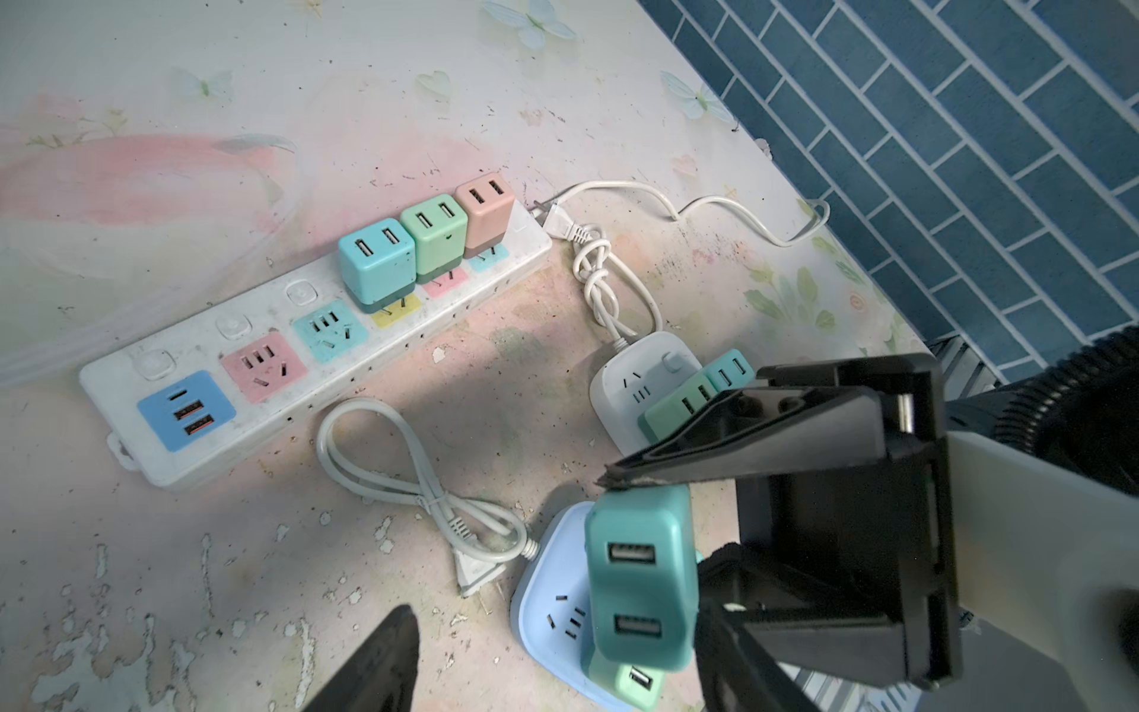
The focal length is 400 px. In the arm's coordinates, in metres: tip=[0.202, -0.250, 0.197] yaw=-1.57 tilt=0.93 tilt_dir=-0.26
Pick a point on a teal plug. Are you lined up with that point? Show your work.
Teal plug: at (642, 574)
Where the gripper would land if lowered straight down: (465, 586)
Offset right in the picture ≈ 0.025 m
Offset up in the picture ≈ 0.006 m
Picture right, in the arm's axes = (cos(yaw), sin(yaw)) = (cos(-1.57), sin(-1.57)) = (0.001, -1.000)
Picture up, in the arm's axes = (-sin(yaw), cos(yaw)) = (1.000, 0.001)
Move = offset right * picture right + offset up * picture up = 0.025 * (0.001, -1.000) + 0.006 * (1.000, 0.001) = (0.006, -0.025) m
Goal = tip + move = (0.202, -0.250) + (0.006, -0.025) = (0.208, -0.275) m
Length of the move = sqrt(0.006^2 + (-0.025)^2) = 0.026 m
Lined up (within 0.02 m)? 0.026 >= 0.02, so no
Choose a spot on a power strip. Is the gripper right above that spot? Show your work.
Power strip: at (112, 394)
Where the gripper would land if lowered straight down: (465, 586)
Offset right in the picture ≈ -0.196 m
Offset up in the picture ≈ 0.090 m
Picture right, in the arm's axes = (cos(yaw), sin(yaw)) = (cos(-1.57), sin(-1.57)) = (0.001, -1.000)
Picture up, in the arm's axes = (-sin(yaw), cos(yaw)) = (1.000, 0.001)
Move = offset right * picture right + offset up * picture up = -0.196 * (0.001, -1.000) + 0.090 * (1.000, 0.001) = (0.090, 0.196) m
Goal = tip + move = (0.202, -0.250) + (0.090, 0.196) = (0.292, -0.054) m
Length of the move = sqrt(0.090^2 + 0.196^2) = 0.216 m
Lined up (within 0.02 m)? 0.216 >= 0.02, so no
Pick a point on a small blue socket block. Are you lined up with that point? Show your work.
Small blue socket block: at (541, 591)
Where the gripper would land if lowered straight down: (465, 586)
Offset right in the picture ≈ 0.046 m
Offset up in the picture ≈ -0.003 m
Picture right, in the arm's axes = (cos(yaw), sin(yaw)) = (cos(-1.57), sin(-1.57)) = (0.001, -1.000)
Picture up, in the arm's axes = (-sin(yaw), cos(yaw)) = (1.000, 0.001)
Move = offset right * picture right + offset up * picture up = 0.046 * (0.001, -1.000) + (-0.003) * (1.000, 0.001) = (-0.003, -0.046) m
Goal = tip + move = (0.202, -0.250) + (-0.003, -0.046) = (0.199, -0.296) m
Length of the move = sqrt((-0.003)^2 + (-0.046)^2) = 0.046 m
Lined up (within 0.02 m)? 0.046 >= 0.02, so no
